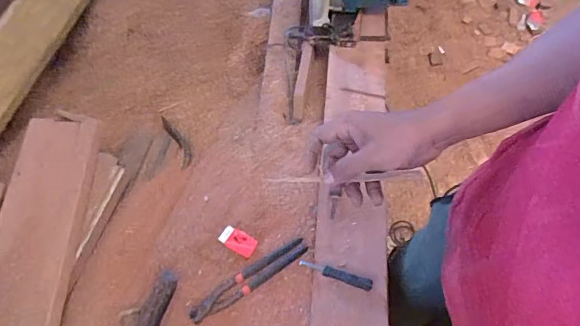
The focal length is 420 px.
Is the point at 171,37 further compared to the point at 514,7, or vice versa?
the point at 514,7

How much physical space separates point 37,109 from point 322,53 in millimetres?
727

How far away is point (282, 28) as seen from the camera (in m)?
1.063

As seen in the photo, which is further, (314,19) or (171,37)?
(171,37)

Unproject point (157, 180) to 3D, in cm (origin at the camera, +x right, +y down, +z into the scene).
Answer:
(-29.2, 3.8, 93.6)

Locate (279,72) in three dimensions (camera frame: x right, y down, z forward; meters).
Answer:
(-0.025, -0.223, 1.020)

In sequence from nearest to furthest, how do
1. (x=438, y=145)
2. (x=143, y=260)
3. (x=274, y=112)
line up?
1. (x=438, y=145)
2. (x=143, y=260)
3. (x=274, y=112)

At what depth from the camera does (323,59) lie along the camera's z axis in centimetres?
99.0

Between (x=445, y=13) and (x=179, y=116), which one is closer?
(x=179, y=116)

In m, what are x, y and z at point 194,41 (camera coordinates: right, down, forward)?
(-0.295, -0.375, 1.287)

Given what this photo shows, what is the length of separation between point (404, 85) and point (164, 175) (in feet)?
4.076

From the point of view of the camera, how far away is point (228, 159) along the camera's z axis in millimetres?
936

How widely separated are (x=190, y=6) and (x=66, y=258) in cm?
86.0

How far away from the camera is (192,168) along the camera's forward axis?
37.87 inches

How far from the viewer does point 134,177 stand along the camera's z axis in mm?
945

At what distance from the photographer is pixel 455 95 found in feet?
1.321

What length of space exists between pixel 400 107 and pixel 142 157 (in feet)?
3.878

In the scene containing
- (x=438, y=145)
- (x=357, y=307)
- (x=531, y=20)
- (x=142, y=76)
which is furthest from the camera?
(x=531, y=20)

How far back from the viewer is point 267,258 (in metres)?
0.746

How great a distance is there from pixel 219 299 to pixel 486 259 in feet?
1.582

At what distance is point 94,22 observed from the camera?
126.6cm

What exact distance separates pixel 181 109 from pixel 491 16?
171.8cm

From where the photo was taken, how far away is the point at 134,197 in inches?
35.76
